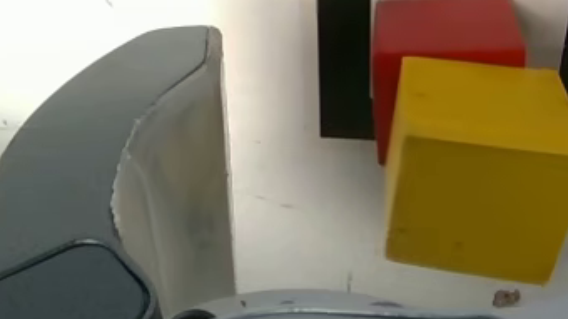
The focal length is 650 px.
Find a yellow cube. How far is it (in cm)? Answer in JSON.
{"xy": [486, 167], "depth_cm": 15.0}
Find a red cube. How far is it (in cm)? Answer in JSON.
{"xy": [448, 30], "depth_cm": 18.9}
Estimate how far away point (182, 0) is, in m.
0.233
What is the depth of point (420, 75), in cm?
17.3
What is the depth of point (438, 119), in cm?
15.7
